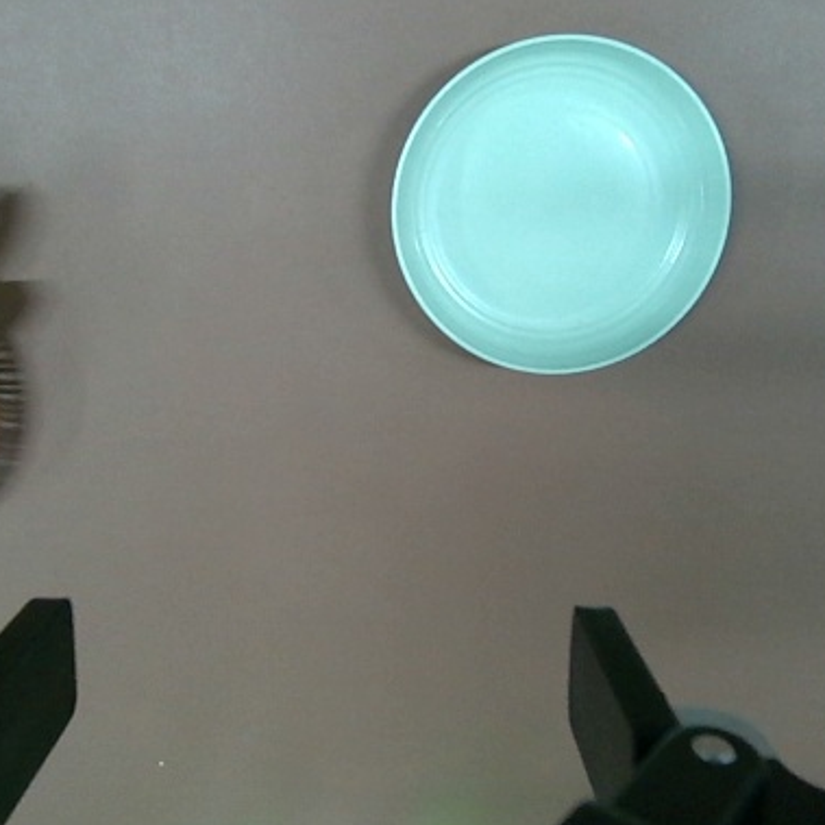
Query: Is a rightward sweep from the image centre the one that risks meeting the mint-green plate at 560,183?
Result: yes
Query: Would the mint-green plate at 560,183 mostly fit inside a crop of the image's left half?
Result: no
